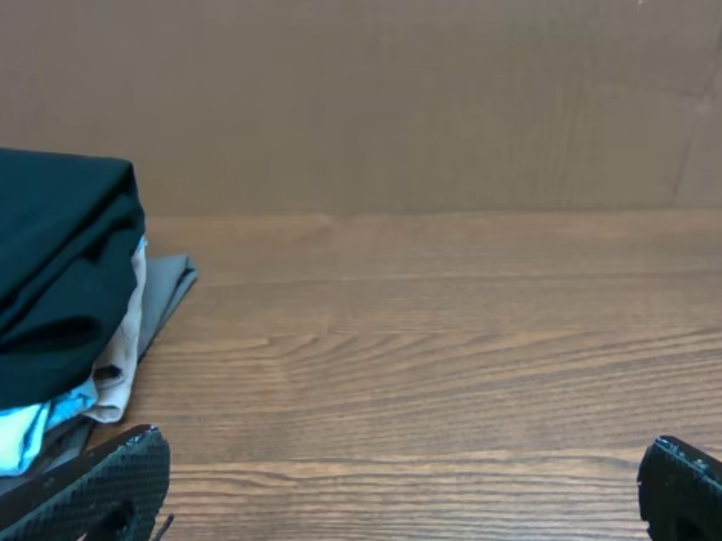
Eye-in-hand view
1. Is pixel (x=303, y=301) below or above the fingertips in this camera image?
above
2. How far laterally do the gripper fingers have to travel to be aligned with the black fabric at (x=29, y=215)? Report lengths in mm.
left: 240 millimetres
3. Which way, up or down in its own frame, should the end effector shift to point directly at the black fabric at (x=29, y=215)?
down
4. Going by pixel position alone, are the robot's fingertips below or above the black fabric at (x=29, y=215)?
below
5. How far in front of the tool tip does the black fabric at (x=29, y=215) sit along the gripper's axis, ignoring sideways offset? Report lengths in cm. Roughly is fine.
23 centimetres
